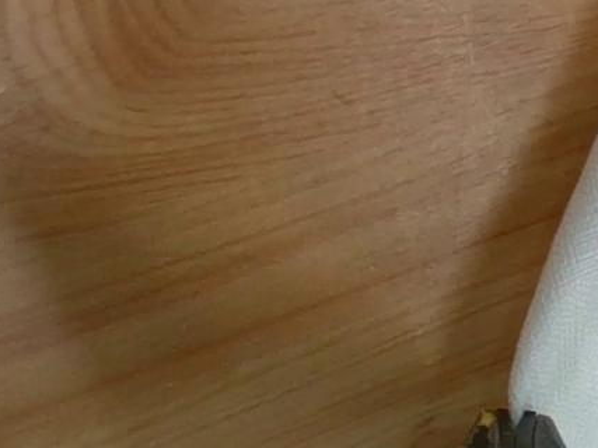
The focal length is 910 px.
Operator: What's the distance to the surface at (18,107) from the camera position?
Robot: Roughly 133 mm.
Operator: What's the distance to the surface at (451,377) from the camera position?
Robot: Roughly 154 mm.
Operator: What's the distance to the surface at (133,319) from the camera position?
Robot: Roughly 143 mm.
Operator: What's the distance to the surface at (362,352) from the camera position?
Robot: Roughly 150 mm.
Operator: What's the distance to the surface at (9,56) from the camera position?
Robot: Roughly 132 mm.
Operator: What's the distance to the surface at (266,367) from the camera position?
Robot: Roughly 148 mm.
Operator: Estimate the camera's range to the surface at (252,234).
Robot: Roughly 143 mm.
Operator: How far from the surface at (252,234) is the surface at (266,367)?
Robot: Roughly 22 mm.
